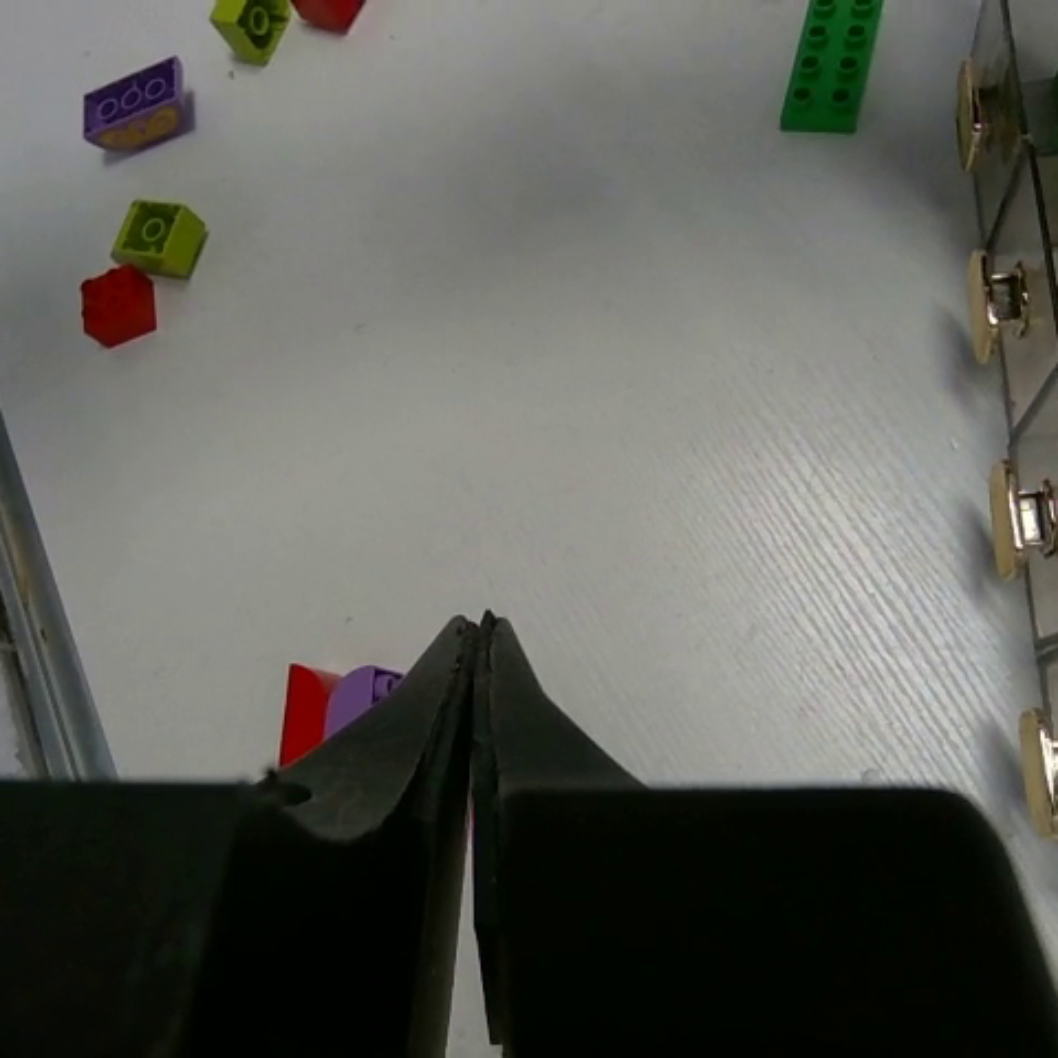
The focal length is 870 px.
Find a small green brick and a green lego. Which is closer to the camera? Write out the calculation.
Small green brick: pixel (159, 241), depth ≈ 45.3 cm
Green lego: pixel (836, 38), depth ≈ 37.5 cm
Comparison: 37.5 < 45.3
Answer: green lego
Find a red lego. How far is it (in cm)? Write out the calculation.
Pixel: (115, 298)
Opposite edges: (84, 319), (152, 292)
Size in the image = √((152 - 84)² + (319 - 292)²) = 73 px
Real size ≈ 3.8 cm
Distance = focal length × real size / size in the image = 870 × 3.8 / 73 = 45.3 cm
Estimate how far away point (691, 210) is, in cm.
38.4
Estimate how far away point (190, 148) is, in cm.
48.9
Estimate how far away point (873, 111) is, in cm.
37.0
